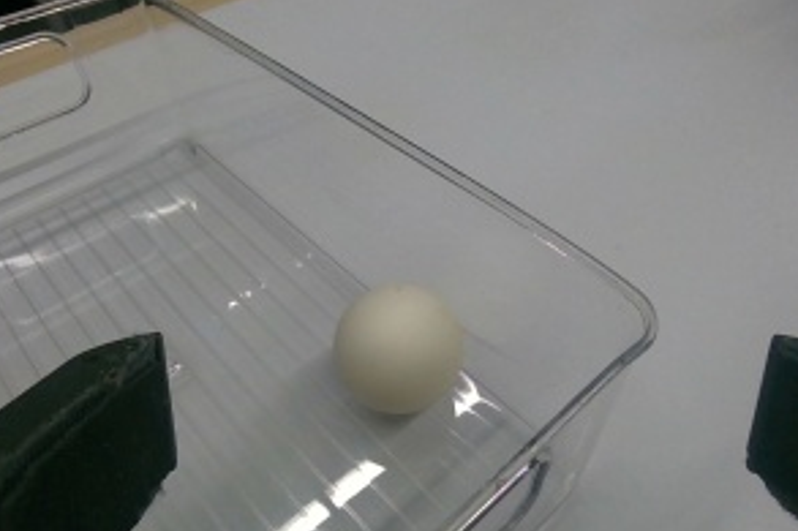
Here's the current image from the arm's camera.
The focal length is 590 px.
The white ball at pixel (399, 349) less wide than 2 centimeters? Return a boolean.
False
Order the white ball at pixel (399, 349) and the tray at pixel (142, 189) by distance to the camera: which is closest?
The white ball.
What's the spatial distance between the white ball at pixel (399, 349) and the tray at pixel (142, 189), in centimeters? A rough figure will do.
18 centimeters.
